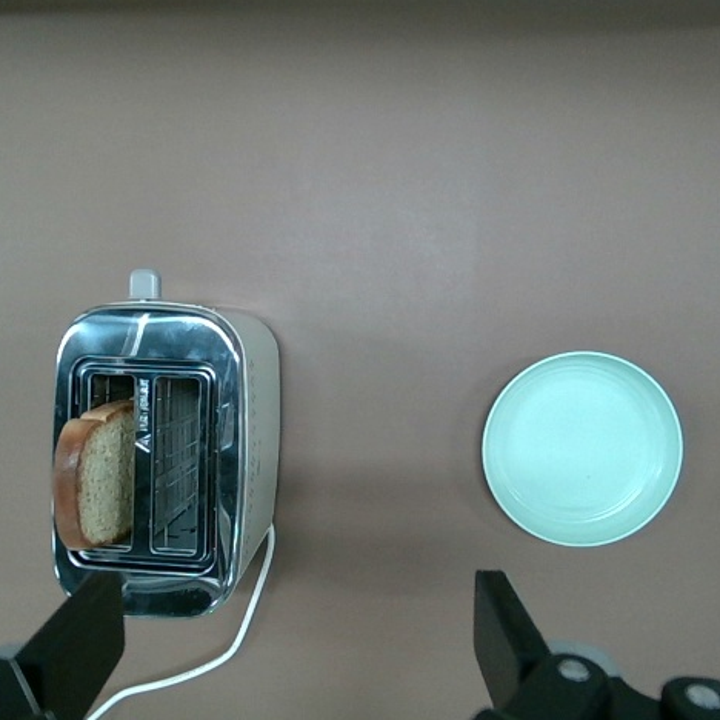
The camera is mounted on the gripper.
**For my lab report, what is the width of the mint-green plate? Measure in centimeters. No need to be exact. Leave out the unit.**
20

**Tell me the distance from the camera to the mint-green plate. Measure in centimeters. No need to be exact. Leave out the unit.**
61

**Straight-line distance, the upright slice at x=96, y=474 to the toaster at x=242, y=428? Measure in centimeters. No need to be exact. Leave out the unit.**
11

